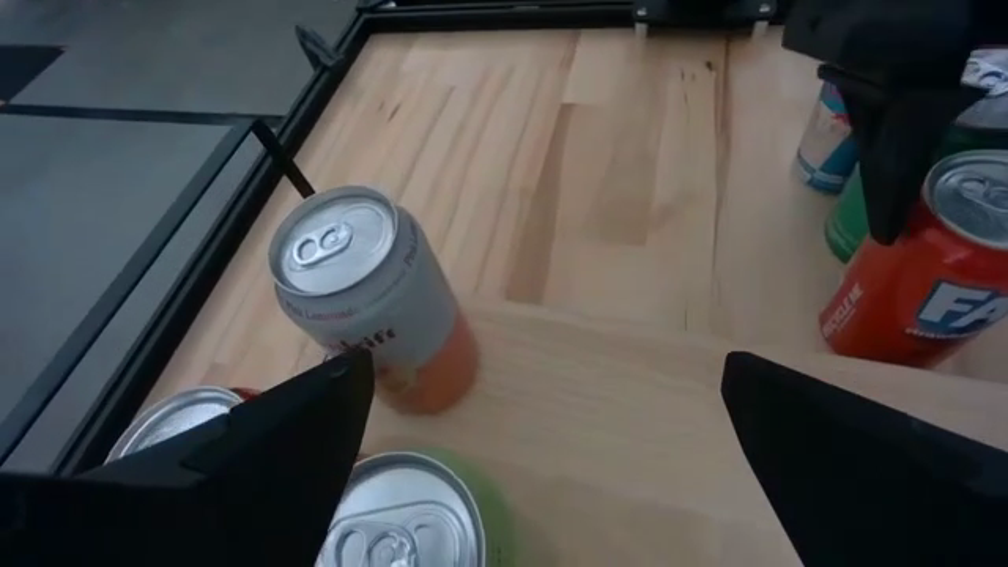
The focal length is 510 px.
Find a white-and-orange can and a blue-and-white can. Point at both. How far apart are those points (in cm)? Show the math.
White-and-orange can: pixel (370, 300), depth ≈ 19.2 cm
Blue-and-white can: pixel (827, 134), depth ≈ 33.1 cm
Gap across the image ≈ 28.1 cm
Depth gap = 33.1 - 19.2 = 13.9 cm
Total distance = sqrt(gap across the image^2 + depth gap^2) = sqrt(28.1^2 + 13.9^2) = 31.3 cm
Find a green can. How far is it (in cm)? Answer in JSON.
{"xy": [407, 512], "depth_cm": 13.5}
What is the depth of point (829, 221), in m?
0.333
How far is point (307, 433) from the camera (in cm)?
7.8
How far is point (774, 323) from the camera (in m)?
0.319
